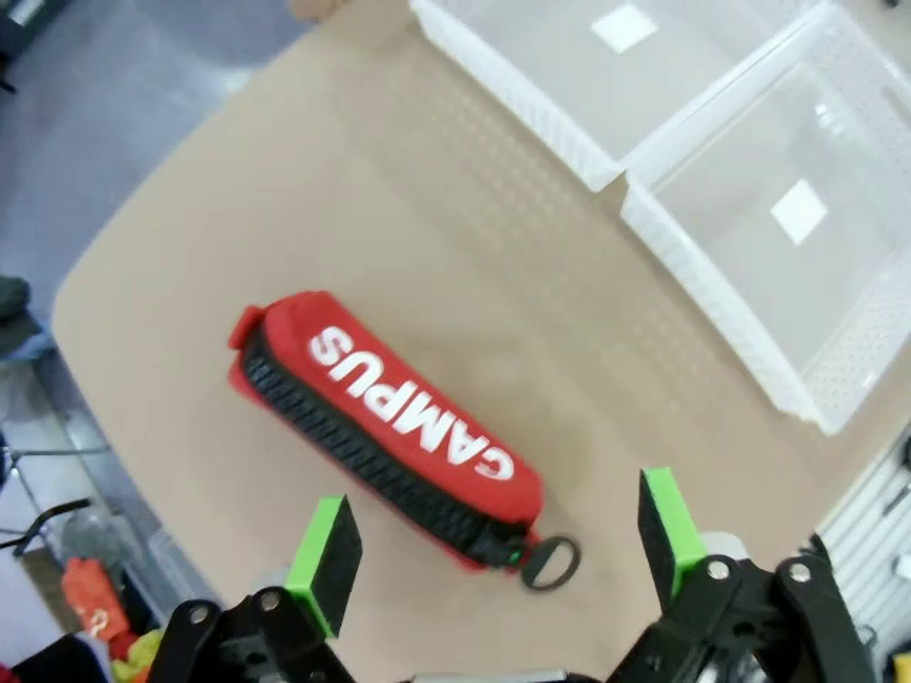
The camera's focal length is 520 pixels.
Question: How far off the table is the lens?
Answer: 36 cm

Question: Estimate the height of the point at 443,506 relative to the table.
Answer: 10 cm

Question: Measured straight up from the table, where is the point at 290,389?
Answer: 10 cm

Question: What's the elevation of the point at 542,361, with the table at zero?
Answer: 0 cm

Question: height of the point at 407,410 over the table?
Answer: 4 cm

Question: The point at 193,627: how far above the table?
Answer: 27 cm

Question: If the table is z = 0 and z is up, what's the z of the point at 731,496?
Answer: 0 cm

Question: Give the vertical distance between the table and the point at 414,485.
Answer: 10 cm

